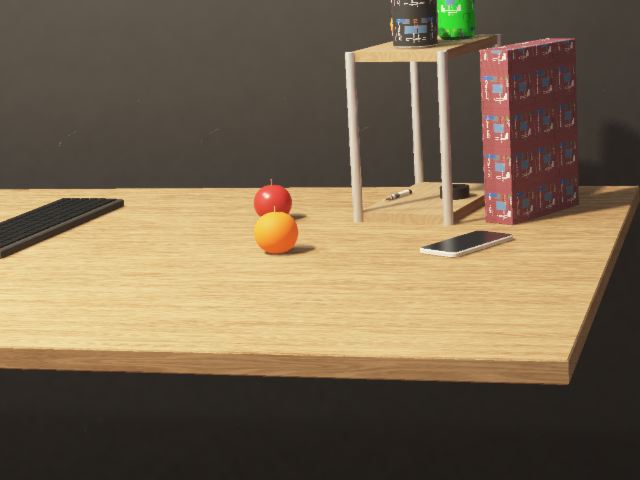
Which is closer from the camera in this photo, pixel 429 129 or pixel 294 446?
pixel 429 129

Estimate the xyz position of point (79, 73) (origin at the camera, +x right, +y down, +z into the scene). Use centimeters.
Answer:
(-50.6, -35.0, 326.6)

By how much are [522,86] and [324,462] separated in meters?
1.131

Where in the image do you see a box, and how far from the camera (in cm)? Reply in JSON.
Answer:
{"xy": [529, 129], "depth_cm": 252.1}

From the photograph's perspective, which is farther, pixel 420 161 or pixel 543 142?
pixel 420 161

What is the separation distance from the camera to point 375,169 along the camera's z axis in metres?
3.138

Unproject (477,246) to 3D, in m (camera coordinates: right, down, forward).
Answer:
(0.237, 0.010, 2.341)

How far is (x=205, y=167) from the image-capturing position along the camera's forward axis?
3.235 m

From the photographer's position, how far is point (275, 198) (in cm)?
262.9

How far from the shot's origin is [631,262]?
9.970ft

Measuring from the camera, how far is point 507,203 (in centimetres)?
251.2

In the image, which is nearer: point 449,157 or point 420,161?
point 449,157

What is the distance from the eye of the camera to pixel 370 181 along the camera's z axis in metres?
3.146

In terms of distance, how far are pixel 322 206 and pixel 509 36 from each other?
54.9cm

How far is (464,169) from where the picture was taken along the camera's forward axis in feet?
10.132

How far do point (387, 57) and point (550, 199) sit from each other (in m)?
0.362

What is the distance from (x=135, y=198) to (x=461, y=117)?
661 mm

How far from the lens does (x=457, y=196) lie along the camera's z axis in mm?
2670
